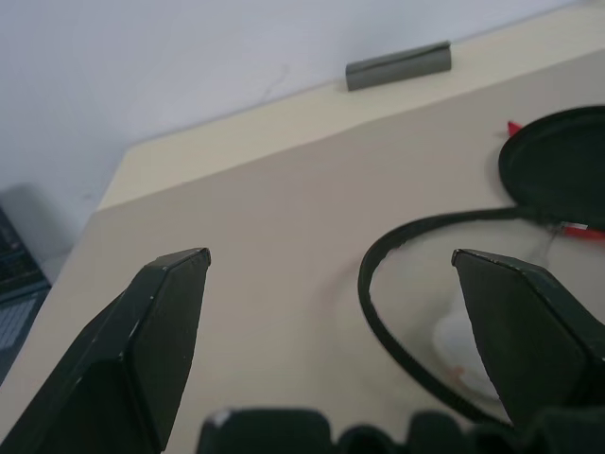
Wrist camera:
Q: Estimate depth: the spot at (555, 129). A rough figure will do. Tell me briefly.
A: Roughly 342 millimetres from the viewpoint.
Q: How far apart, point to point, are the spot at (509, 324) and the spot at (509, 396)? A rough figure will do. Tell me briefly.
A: Roughly 15 millimetres in a straight line.
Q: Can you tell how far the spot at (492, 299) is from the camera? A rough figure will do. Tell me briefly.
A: 85 millimetres, roughly.
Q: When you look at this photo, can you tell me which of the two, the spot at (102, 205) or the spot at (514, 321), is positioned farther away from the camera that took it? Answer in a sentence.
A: The spot at (102, 205), it's more distant.
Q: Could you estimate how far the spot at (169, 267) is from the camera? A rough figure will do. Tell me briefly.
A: About 77 millimetres.
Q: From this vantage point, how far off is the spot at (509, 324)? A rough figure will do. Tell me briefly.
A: Close to 77 millimetres.
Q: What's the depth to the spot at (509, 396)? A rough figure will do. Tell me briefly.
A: About 76 millimetres from the camera.
